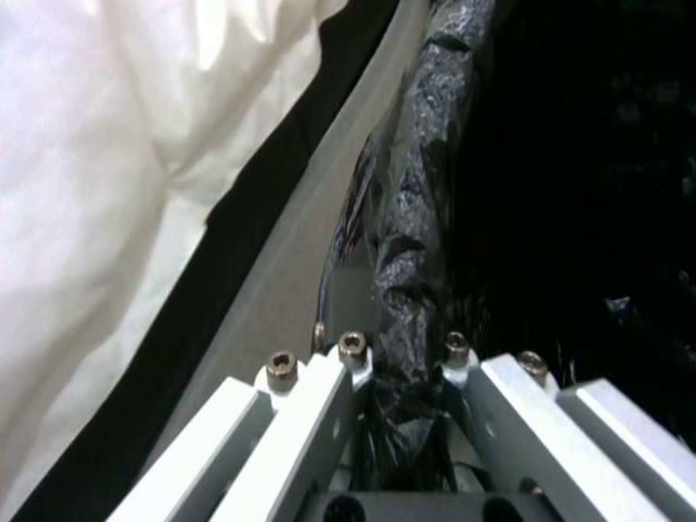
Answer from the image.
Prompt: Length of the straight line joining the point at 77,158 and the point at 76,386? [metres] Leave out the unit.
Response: 0.113

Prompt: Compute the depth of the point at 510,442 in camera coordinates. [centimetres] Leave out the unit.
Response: 7.6

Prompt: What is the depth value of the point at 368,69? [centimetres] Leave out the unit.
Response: 71.2

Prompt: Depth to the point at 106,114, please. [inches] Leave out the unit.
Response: 9.2

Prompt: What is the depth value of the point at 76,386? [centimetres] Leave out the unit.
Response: 23.4

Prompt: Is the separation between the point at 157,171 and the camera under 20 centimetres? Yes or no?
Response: No

